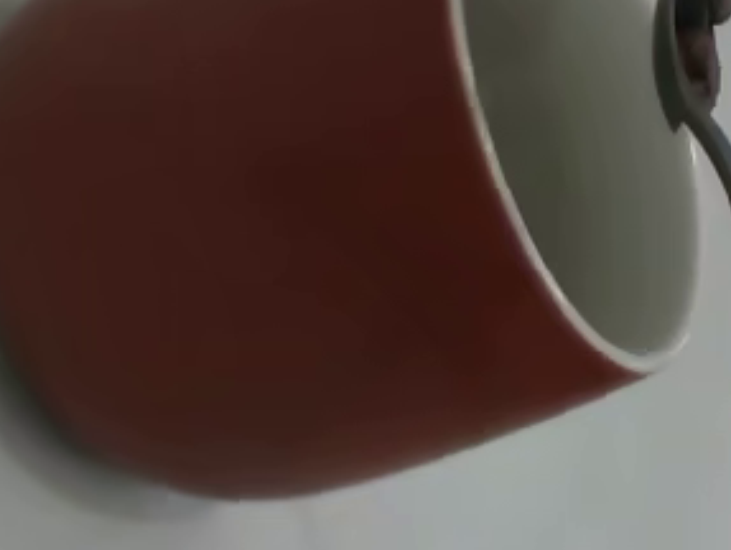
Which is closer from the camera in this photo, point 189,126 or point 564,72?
point 189,126

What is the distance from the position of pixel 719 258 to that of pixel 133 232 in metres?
0.358

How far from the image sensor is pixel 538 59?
0.819 ft

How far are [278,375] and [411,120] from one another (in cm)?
4.3

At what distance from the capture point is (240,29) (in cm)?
20.2

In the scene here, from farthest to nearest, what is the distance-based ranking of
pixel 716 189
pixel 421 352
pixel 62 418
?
pixel 716 189, pixel 62 418, pixel 421 352

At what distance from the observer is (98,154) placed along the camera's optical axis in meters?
0.212

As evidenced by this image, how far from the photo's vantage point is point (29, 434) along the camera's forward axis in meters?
0.234

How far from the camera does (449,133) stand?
0.186 meters

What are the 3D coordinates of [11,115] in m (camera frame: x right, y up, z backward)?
(-0.051, 0.023, -0.223)

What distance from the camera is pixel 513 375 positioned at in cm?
20.1

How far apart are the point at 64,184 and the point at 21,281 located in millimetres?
18

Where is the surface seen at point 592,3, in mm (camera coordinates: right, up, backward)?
(35, 42, -243)

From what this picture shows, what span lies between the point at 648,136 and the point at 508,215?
0.066 metres

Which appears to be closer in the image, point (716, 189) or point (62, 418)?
point (62, 418)

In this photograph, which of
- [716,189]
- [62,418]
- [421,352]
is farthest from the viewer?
[716,189]

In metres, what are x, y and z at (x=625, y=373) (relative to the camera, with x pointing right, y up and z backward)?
(0.034, -0.013, -0.204)

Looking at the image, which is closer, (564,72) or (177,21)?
(177,21)

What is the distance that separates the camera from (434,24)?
0.188m

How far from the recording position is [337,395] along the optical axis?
21.1cm

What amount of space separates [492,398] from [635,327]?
33 mm

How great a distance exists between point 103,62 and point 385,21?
0.146 feet

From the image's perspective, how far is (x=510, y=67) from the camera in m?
0.251
